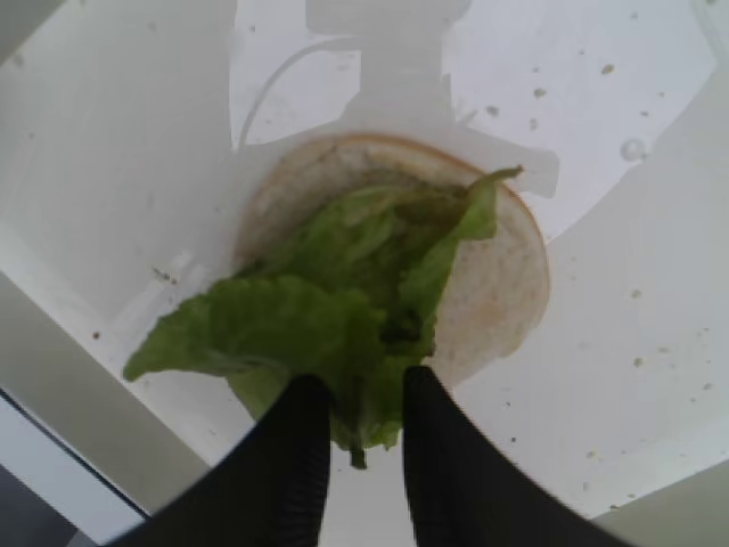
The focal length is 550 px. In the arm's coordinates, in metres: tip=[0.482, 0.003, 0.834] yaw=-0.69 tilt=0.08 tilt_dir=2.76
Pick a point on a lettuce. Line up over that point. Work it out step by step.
Lettuce: at (332, 309)
Spot straight below the gripper: (380, 291)
Gap right in the picture ≈ -0.008 m
Gap up in the picture ≈ 0.023 m (as if seen from straight overhead; perspective puts the point's pixel below the landing spot)
Picture right, in the arm's axes = (cos(yaw), sin(yaw)) = (cos(-0.69), sin(-0.69)) = (0.771, -0.637)
Picture up, in the arm's axes = (-sin(yaw), cos(yaw)) = (0.637, 0.771)
Move = gap right × picture right + gap up × picture up = -0.008 × (0.771, -0.637) + 0.023 × (0.637, 0.771) = (0.008, 0.023) m
Target = tip + move = (0.482, 0.003) + (0.008, 0.023) = (0.490, 0.026) m
Length of the move = √(0.008² + 0.023²) = 0.024 m
Lined up already (within 0.02 m)? 0.024 ≥ 0.02, so no
